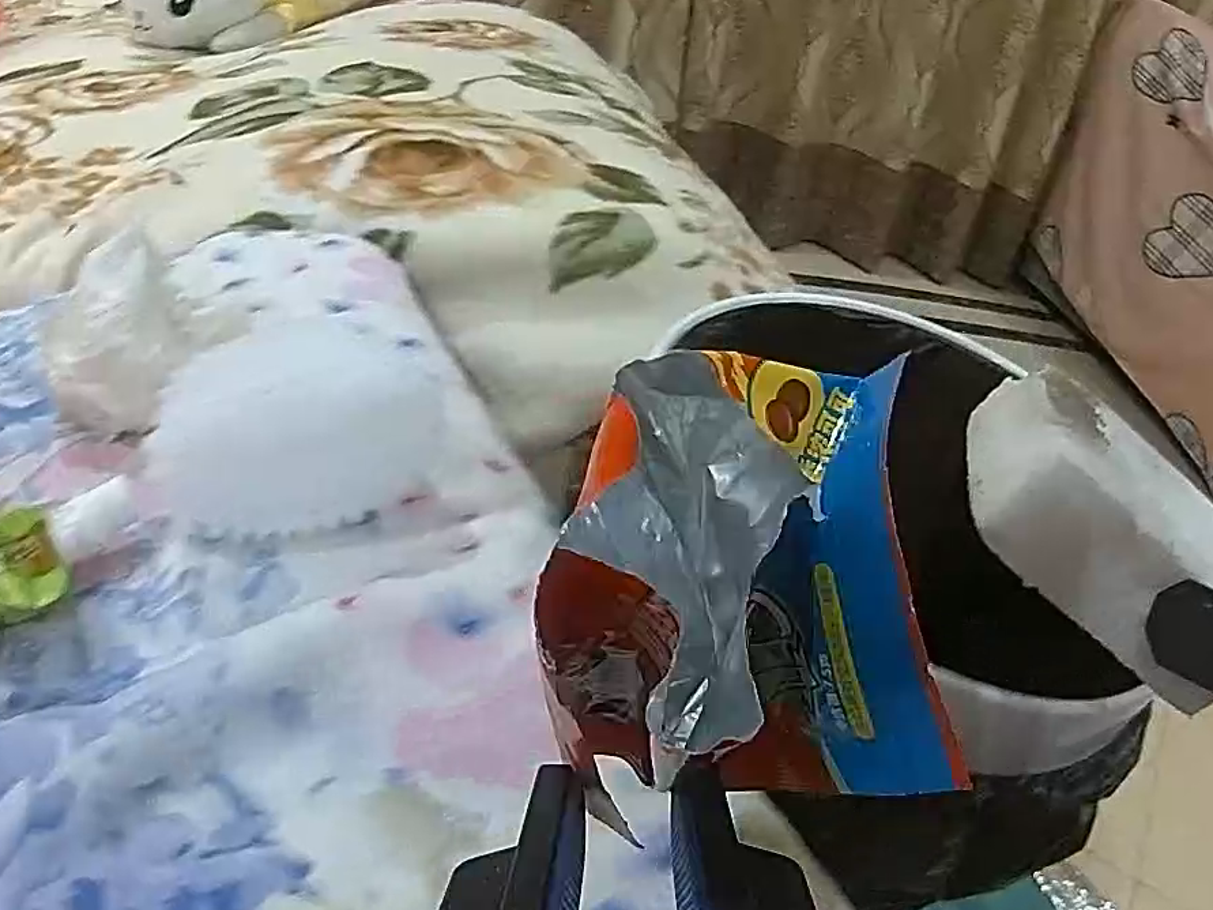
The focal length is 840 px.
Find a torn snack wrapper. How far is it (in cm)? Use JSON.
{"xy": [722, 591], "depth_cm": 9.6}
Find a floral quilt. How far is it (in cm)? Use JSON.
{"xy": [237, 763], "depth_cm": 18.2}
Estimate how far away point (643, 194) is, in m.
0.450
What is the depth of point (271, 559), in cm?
22.7
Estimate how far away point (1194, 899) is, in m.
0.726
